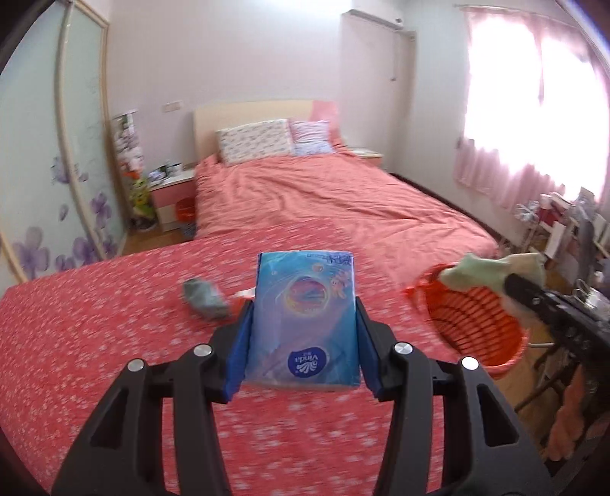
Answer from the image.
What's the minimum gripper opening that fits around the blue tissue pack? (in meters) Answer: 0.047 metres
